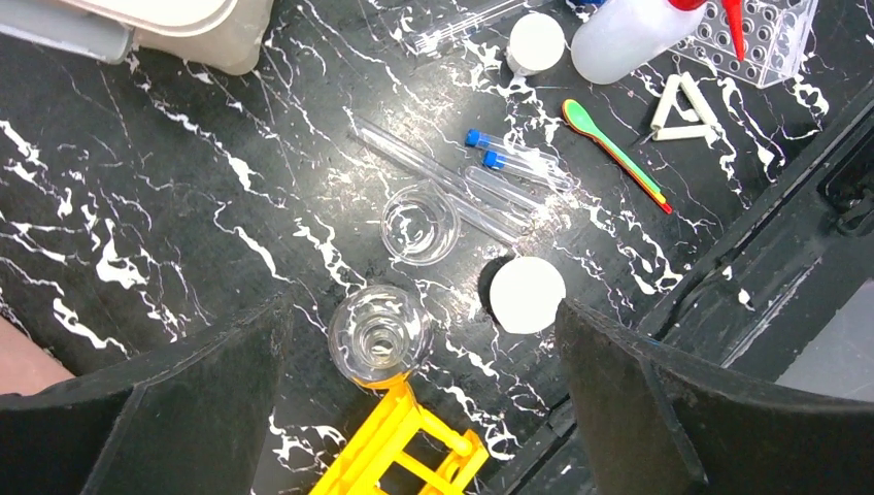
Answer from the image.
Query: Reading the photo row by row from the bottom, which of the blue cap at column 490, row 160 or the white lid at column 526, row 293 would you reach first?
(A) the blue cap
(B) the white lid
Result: (B)
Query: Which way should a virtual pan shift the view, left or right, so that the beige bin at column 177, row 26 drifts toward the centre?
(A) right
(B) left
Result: (B)
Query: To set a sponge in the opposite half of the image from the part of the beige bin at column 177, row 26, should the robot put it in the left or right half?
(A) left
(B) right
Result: (B)
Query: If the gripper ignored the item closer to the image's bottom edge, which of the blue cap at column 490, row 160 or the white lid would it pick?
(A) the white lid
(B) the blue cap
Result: (B)
